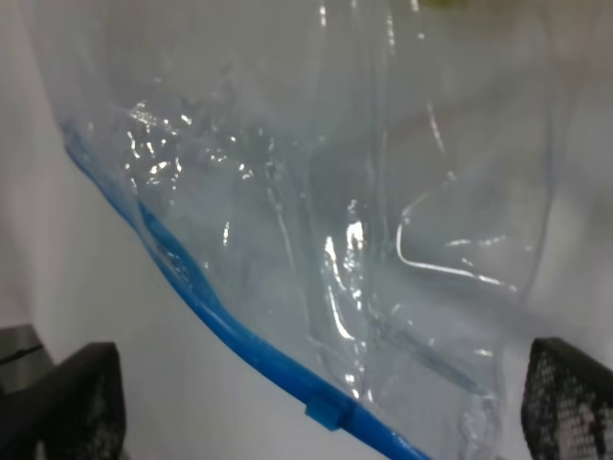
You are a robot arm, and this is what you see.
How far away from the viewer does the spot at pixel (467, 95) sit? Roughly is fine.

7 in

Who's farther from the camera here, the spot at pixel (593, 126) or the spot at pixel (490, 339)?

The spot at pixel (490, 339)

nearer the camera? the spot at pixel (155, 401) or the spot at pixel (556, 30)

The spot at pixel (556, 30)

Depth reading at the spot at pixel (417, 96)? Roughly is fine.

8 in

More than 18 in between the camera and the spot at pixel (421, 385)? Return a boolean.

False

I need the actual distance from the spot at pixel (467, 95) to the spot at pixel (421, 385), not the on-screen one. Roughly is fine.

4 in

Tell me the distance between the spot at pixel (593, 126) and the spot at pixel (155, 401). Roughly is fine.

13 in

